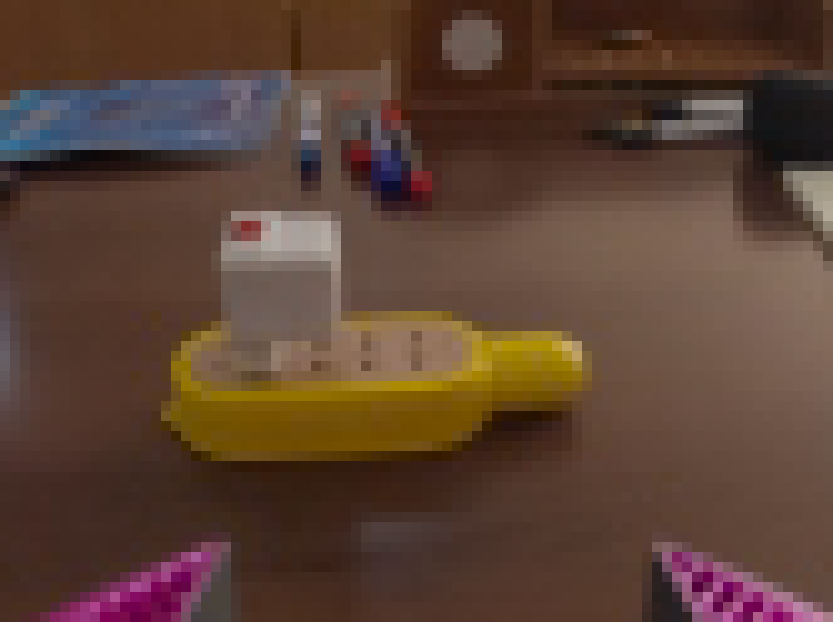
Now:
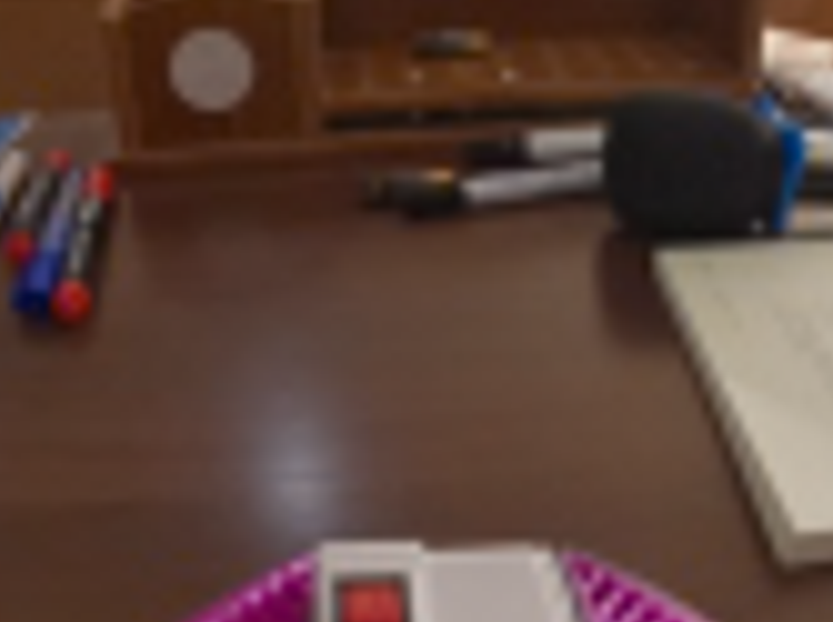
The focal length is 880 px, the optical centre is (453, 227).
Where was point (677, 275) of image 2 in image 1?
[799, 181]
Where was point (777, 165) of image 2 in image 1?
out of view
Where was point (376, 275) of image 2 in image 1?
[613, 177]
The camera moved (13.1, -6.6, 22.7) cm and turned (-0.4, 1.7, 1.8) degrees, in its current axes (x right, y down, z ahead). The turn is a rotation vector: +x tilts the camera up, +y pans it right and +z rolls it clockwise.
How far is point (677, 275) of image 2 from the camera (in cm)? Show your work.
In image 1: (799, 181)
Lens distortion: too large to triangulate
Depth ≈ 38.0 cm
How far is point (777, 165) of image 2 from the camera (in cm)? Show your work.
In image 1: out of view, so can't triangulate
Depth ≈ 40.2 cm
